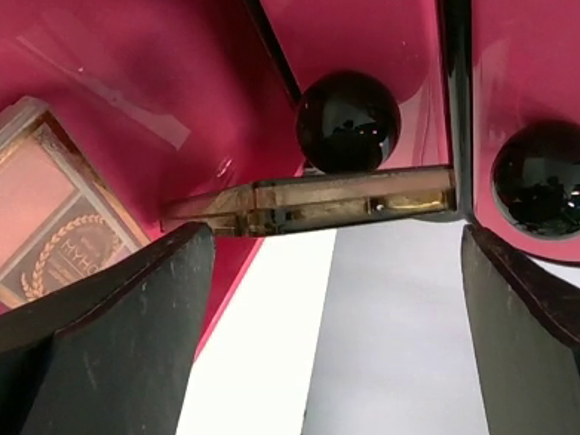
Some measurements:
[request] State the distance between the gripper fingertips and the eyeshadow palette.
[reply] It's 9.1 cm.
